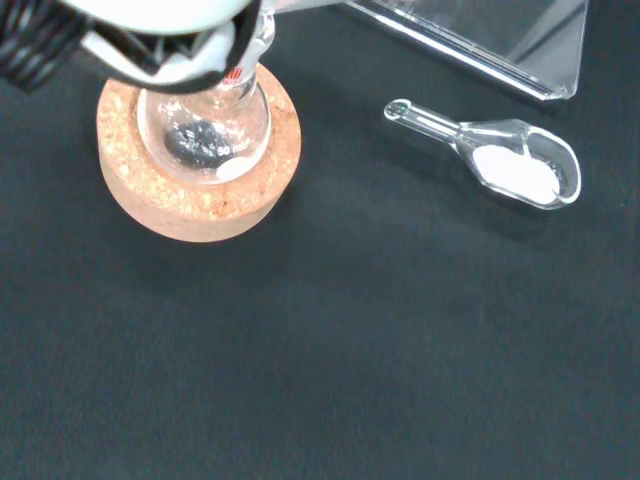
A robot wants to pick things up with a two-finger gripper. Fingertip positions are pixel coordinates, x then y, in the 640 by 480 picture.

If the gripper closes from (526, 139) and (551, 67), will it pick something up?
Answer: No

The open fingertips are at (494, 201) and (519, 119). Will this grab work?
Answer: Yes

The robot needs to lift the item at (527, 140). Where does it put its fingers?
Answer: [[425, 176], [448, 91]]

